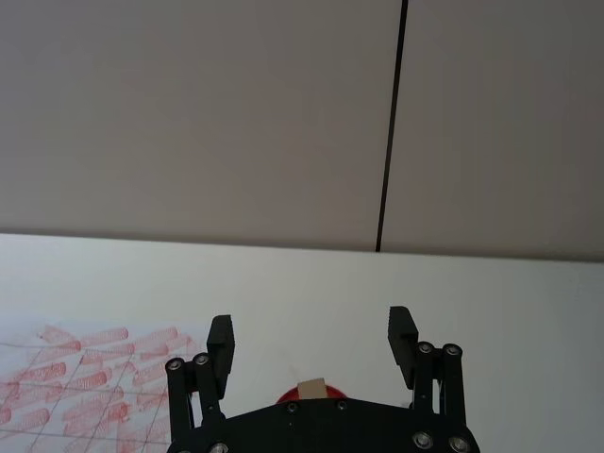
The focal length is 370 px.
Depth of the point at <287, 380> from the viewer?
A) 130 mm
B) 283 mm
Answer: B
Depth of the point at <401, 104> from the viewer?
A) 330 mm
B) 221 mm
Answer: A
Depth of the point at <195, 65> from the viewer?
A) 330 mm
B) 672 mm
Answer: A
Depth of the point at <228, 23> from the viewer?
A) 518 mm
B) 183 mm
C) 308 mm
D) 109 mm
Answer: C
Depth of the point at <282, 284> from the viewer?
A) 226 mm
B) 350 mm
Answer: B
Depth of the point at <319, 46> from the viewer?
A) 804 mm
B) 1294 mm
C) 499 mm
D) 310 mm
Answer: D
